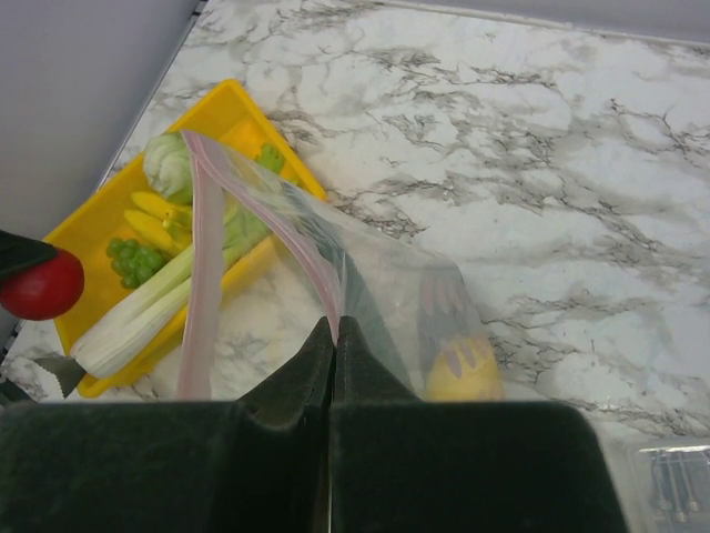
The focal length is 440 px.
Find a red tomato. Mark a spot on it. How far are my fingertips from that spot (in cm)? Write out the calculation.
Where the fingertips would meet: at (340, 326), depth ≈ 14.9 cm
Red tomato: at (40, 293), depth ≈ 43.6 cm
Forward = object depth - fingertip depth = 43.6 - 14.9 = 28.7 cm
Right of the fingertips ≈ -31.5 cm
Down from the fingertips ≈ 0.6 cm
Straight-line distance = √(forward² + right² + down²) = √(28.7² + (-31.5)² + 0.6²) = 42.6 cm
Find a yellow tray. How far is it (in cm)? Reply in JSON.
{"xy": [225, 116], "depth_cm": 60.1}
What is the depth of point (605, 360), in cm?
40.4
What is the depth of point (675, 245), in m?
0.412
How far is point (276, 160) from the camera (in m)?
0.576
